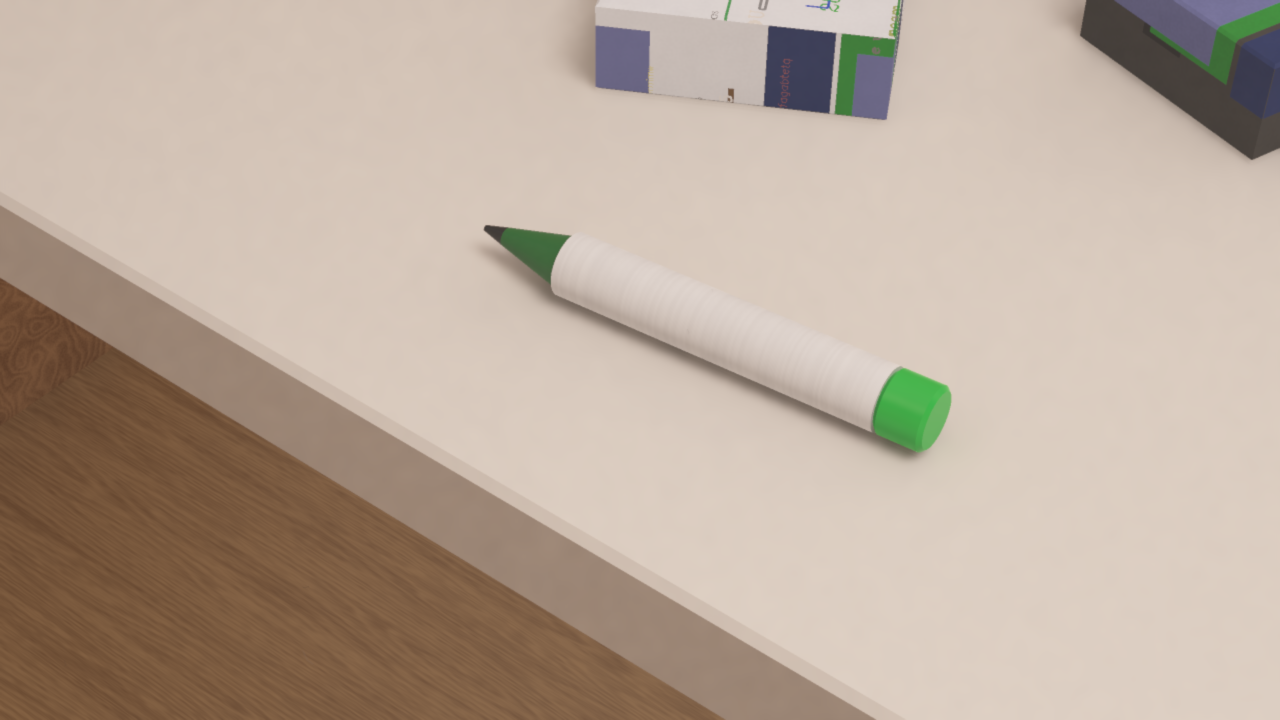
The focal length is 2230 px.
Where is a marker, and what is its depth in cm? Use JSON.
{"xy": [736, 335], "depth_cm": 47.1}
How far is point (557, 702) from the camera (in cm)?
127.1
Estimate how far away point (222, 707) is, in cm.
126.6
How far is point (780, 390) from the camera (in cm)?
47.1
